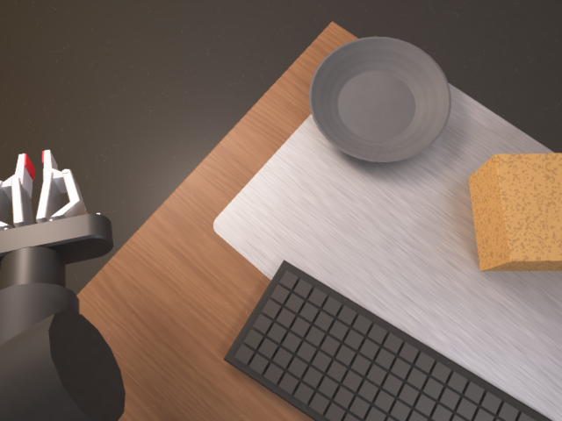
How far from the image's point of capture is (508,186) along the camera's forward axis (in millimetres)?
441

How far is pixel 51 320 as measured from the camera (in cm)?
26.5

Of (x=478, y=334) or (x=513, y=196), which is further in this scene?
(x=478, y=334)

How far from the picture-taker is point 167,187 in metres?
1.287

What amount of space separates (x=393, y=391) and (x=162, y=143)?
3.570ft

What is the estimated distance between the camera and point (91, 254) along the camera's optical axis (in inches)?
14.05

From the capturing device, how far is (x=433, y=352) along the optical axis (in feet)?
1.502

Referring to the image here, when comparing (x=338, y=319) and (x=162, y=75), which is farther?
(x=162, y=75)

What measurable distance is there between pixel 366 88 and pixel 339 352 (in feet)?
1.104

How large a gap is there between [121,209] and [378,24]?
1.029m

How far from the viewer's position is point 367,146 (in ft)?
1.737

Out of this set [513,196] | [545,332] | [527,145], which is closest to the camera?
[513,196]

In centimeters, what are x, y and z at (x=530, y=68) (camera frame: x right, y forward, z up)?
(79.8, 134.4, 45.3)

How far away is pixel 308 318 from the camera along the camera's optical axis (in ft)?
1.541

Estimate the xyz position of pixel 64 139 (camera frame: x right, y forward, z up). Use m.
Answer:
(-0.692, 1.345, 0.226)

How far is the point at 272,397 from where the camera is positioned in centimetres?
46.6

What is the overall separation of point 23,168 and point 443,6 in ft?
4.760

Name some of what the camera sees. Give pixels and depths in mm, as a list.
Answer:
- plate (379,99): 554 mm
